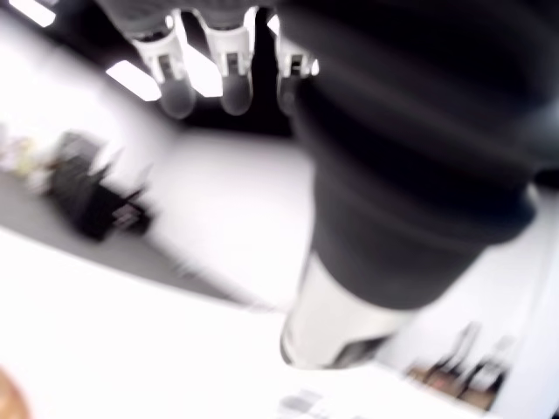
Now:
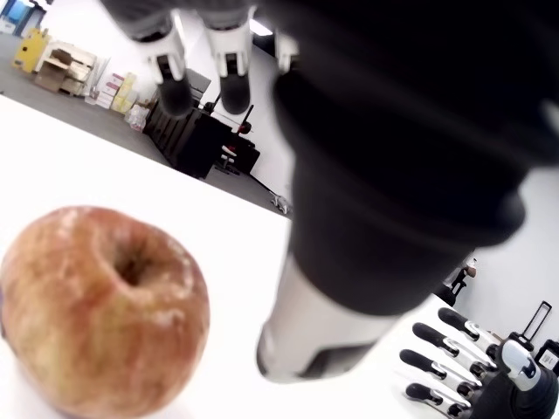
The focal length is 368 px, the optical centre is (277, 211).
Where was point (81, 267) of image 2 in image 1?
out of view
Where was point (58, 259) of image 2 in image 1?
out of view
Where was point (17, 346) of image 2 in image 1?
out of view
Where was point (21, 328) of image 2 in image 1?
out of view
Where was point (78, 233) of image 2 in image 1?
out of view
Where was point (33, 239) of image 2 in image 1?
out of view
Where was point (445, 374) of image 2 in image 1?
out of view
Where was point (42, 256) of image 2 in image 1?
out of view
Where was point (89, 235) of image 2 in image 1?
out of view
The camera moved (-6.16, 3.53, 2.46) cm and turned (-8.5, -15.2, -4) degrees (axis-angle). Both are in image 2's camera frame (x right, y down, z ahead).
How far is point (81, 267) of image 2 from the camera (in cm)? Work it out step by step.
Match in image 1: out of view, so can't triangulate
Depth by eye: about 7.8 cm
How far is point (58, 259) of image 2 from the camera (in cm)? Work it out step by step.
Match in image 1: out of view, so can't triangulate
Depth by eye: about 7.6 cm
